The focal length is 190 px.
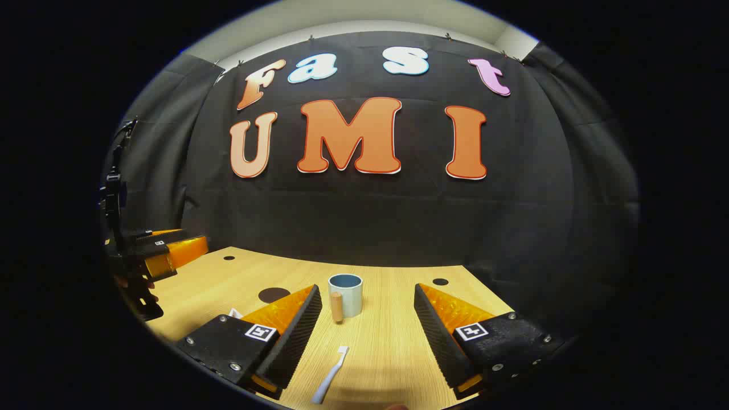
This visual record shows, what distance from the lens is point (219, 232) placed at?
27.96 inches

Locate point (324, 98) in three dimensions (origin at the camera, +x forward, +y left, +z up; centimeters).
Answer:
(53.9, 15.1, 45.9)

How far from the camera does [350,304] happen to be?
330 millimetres

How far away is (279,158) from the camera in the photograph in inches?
23.83

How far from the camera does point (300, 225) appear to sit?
0.66m

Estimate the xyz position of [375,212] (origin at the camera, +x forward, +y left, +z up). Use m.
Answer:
(0.613, -0.032, -0.012)

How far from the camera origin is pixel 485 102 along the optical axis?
0.46 m

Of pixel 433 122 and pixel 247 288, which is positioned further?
pixel 433 122

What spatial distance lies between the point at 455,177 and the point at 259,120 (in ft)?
2.62

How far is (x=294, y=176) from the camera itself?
0.62 metres

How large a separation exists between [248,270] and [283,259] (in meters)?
0.17

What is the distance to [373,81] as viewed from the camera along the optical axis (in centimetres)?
50.6

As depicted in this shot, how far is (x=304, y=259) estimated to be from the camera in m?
0.69

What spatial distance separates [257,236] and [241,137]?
50.8 cm

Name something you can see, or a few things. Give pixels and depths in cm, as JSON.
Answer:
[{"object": "grey-blue cup", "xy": [345, 295], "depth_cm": 32.5}, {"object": "wooden desktop", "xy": [387, 341], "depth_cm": 24.8}]

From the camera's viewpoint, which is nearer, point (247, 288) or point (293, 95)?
point (247, 288)

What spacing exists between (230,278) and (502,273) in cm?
103.2
